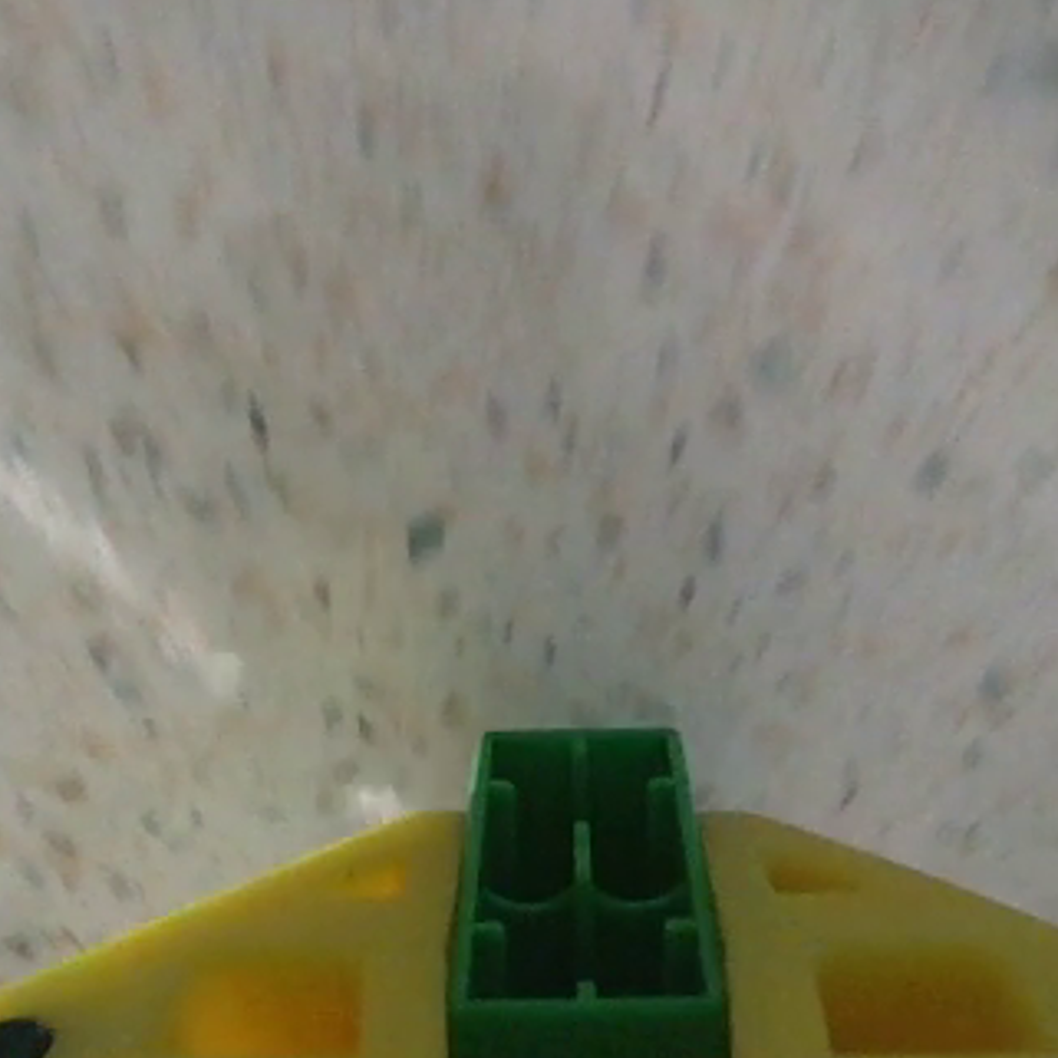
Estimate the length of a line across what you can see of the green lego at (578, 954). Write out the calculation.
Real size ≈ 1.5 cm
Edge pixels: (453, 954), (720, 954)
Size in pixels = 720 - 453 = 267 px
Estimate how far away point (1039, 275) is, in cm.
12.1
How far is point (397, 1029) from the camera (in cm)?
6.3
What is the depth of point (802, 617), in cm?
12.5
